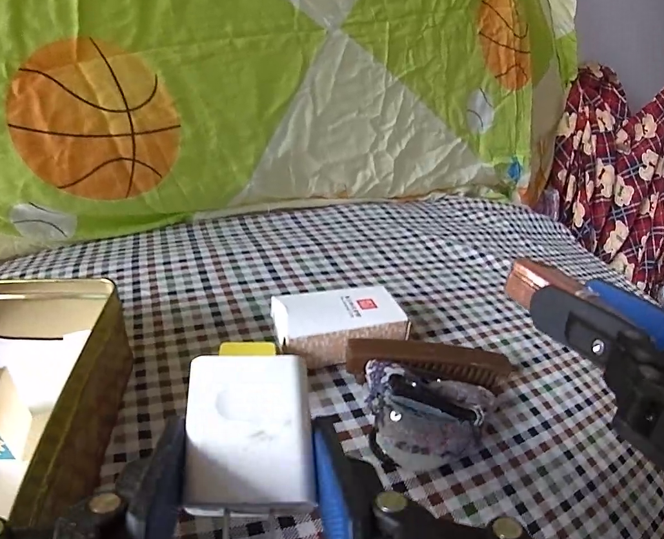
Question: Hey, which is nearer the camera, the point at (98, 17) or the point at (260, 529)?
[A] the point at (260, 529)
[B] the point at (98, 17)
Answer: [A]

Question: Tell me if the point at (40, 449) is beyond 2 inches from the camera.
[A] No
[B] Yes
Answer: [B]

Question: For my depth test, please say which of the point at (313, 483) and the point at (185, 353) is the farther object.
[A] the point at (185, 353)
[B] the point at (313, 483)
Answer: [A]

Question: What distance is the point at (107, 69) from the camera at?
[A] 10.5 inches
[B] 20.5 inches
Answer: [A]

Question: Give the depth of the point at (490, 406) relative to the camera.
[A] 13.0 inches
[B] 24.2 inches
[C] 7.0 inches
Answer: [C]

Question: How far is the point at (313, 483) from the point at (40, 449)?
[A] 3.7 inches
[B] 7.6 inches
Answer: [A]

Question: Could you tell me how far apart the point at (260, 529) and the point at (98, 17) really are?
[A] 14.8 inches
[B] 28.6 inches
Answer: [A]

